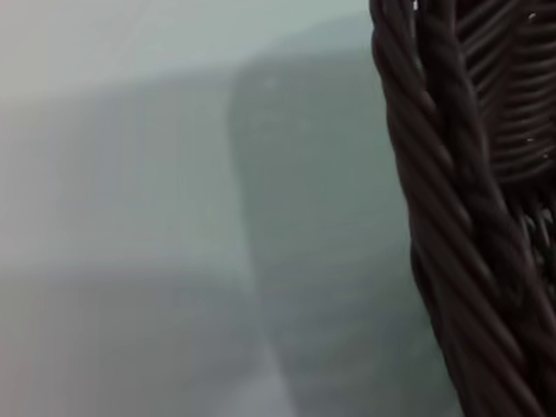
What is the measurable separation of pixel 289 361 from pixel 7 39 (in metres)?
0.121

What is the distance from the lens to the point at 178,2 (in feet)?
1.019

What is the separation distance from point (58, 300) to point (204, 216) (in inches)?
1.72

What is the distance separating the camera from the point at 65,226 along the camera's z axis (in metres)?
0.275

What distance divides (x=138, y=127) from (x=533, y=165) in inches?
4.39

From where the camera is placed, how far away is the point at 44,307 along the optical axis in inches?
10.45

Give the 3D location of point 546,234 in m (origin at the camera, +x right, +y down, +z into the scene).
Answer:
(0.076, 0.007, 0.286)

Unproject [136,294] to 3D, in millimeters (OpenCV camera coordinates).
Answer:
(-36, 22, 270)

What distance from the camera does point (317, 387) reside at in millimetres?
267

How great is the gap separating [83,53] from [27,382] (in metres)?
0.096

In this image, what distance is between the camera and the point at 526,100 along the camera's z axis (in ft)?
0.863

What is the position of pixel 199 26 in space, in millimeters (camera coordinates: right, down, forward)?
(-23, -54, 308)

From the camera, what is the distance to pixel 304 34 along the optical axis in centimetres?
31.2

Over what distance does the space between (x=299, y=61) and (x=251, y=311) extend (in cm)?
8.0

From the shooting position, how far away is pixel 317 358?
27.0 centimetres

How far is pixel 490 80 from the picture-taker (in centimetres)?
25.0

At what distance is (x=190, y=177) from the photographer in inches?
11.28

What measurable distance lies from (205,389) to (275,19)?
116mm
